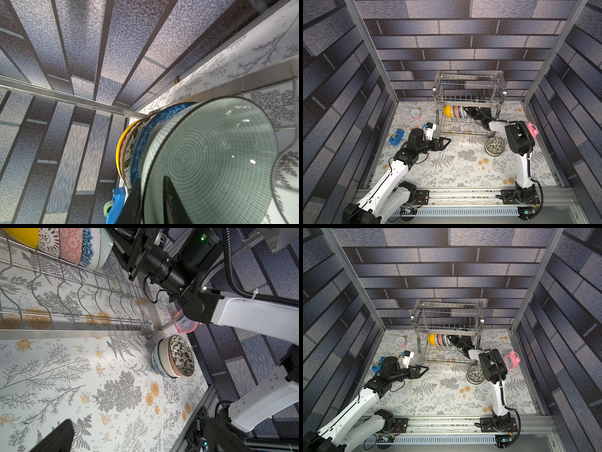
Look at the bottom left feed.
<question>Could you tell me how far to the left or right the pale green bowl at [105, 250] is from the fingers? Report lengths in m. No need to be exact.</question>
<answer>left by 0.07</answer>
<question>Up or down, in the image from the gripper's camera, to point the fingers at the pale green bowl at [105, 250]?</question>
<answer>up</answer>
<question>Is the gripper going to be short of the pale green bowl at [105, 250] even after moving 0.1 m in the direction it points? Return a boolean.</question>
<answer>true</answer>
